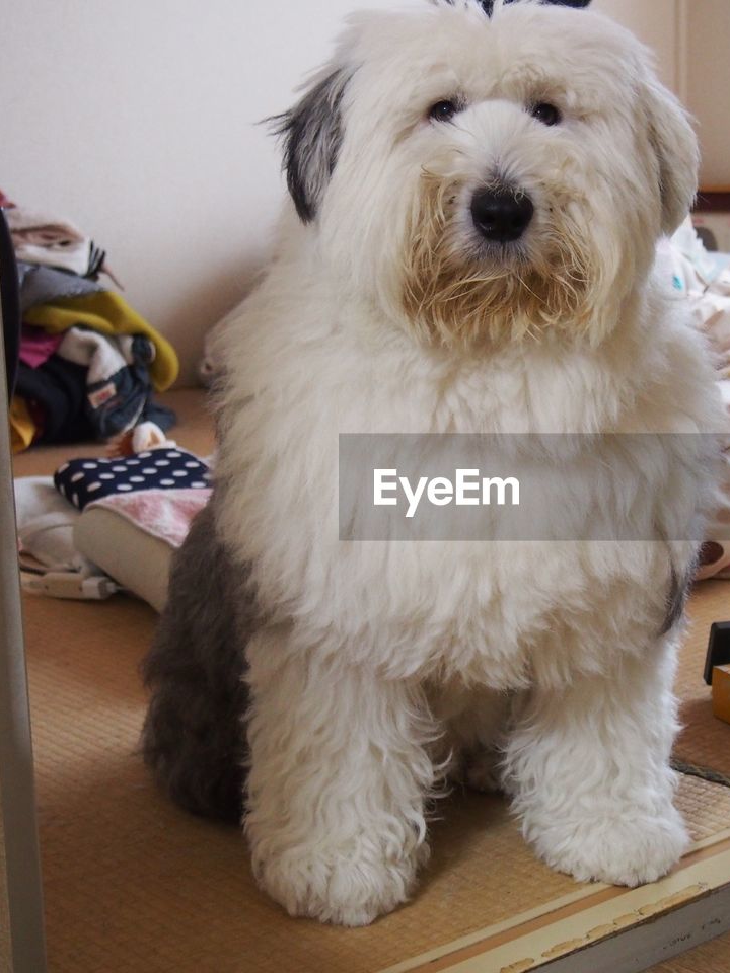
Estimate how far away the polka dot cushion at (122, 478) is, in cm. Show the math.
Edges: (54, 488), (203, 461)
Physical span ≈ 35.0 cm
Span in pixels = √((203 − 54)² + (488 − 461)²) = 151 px
Focal length ≈ 1310 px
Depth = focal length × physical span / span in pixels = 1310 × 35.0 / 151 = 303.6 cm
